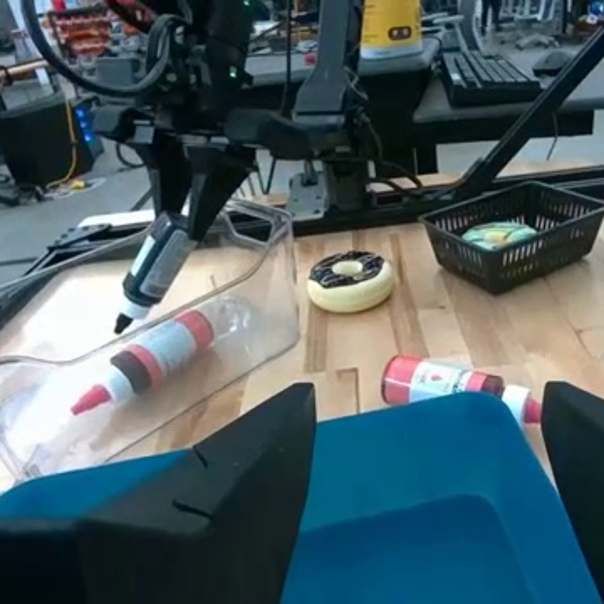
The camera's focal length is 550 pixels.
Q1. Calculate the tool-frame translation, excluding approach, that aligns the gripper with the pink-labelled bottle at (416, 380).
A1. right by 1.2 cm, then down by 11.2 cm

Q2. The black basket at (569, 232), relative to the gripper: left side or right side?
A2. right

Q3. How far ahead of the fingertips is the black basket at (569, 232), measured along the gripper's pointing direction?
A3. 40.4 cm

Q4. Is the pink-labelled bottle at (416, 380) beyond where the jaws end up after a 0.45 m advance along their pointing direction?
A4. no

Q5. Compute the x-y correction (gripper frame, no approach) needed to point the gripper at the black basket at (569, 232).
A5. right by 16.3 cm, then down by 5.2 cm

